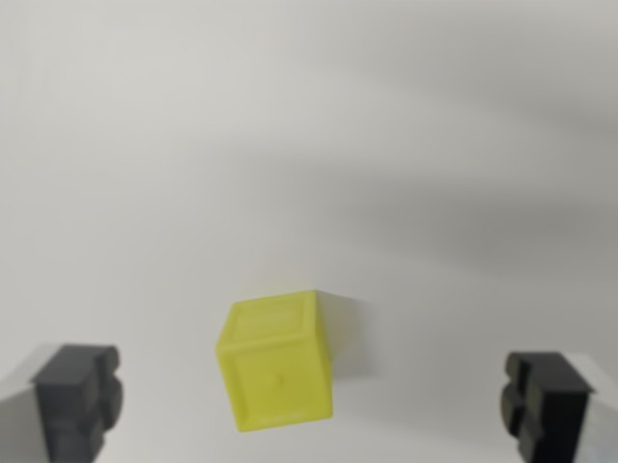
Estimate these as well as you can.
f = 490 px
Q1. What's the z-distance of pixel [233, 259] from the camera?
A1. 30.3 cm

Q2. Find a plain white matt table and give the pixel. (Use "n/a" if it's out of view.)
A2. [291, 145]

